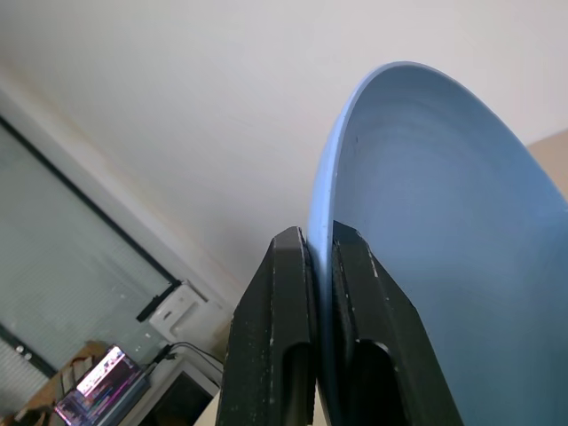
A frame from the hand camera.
The depth of the surface at (243, 302) is 68 mm.
The distance from the camera to the surface at (388, 183) is 142 mm.
Relative to the camera, the surface at (316, 358) sits at a depth of 65 mm.
The distance from the camera to the surface at (417, 72) comes out to 144 mm.
Comparing how far the surface at (343, 409) and the surface at (221, 92) are from the camera, the farther is the surface at (221, 92).
The photo places the surface at (243, 90) at a depth of 806 mm.
